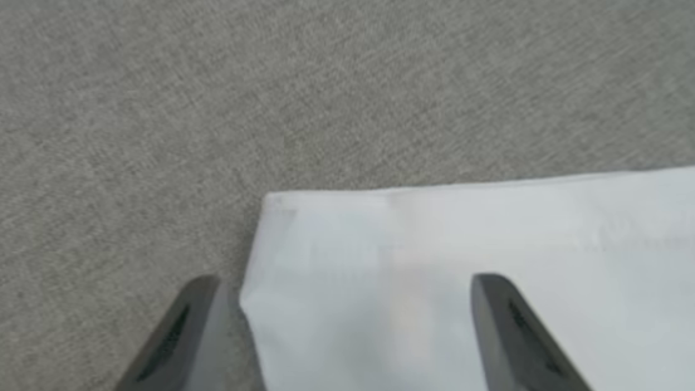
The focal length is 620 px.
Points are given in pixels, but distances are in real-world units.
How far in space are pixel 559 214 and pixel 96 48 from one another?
0.12m

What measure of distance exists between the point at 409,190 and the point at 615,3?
0.08m

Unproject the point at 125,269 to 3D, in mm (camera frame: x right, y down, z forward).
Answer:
(-48, 16, 135)

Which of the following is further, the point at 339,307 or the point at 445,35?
the point at 445,35

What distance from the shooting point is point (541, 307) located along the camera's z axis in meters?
0.14

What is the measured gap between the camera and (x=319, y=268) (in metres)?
0.14

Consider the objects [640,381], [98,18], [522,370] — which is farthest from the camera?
[98,18]

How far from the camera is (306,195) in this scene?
0.461 feet

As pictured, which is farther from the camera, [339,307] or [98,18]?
[98,18]

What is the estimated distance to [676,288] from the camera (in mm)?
137

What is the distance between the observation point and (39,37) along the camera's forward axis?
15.2cm

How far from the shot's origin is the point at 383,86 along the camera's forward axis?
0.15 metres

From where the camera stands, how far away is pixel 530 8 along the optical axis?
0.528 feet

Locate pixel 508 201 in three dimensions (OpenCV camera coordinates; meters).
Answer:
(0.037, 0.002, 0.142)

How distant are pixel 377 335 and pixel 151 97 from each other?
0.248 ft

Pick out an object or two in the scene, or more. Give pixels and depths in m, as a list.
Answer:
- white sleeve [627,272]: 0.138 m

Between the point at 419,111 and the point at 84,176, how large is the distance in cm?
7.8

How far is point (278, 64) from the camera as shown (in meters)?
0.15
